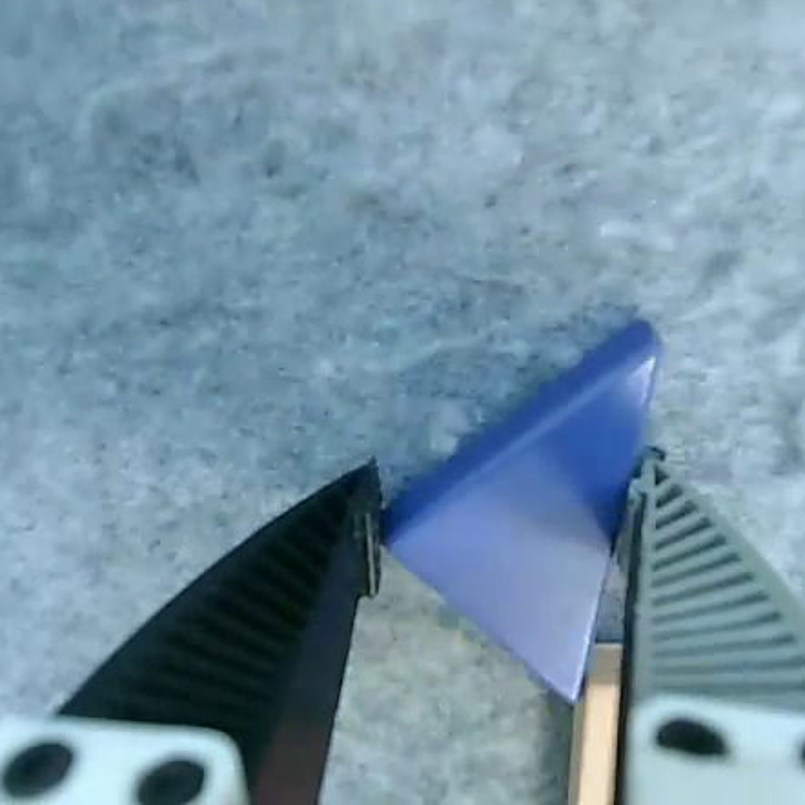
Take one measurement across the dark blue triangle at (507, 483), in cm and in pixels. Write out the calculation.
Physical span ~ 2.6 cm
Edge pixels: (438, 465), (619, 514)
Span in pixels = sqrt((619 - 438)**2 + (514 - 465)**2) = 188 px
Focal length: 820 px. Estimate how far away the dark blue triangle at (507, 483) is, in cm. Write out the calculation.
Depth = focal length * physical span / span in pixels = 820 * 2.6 / 188 = 11.3 cm
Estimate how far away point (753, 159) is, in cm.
9.8
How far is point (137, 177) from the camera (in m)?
0.102
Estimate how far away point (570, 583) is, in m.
0.121
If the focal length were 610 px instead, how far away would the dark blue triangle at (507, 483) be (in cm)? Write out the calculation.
Depth = focal length * physical span / span in pixels = 610 * 2.6 / 188 = 8.4 cm
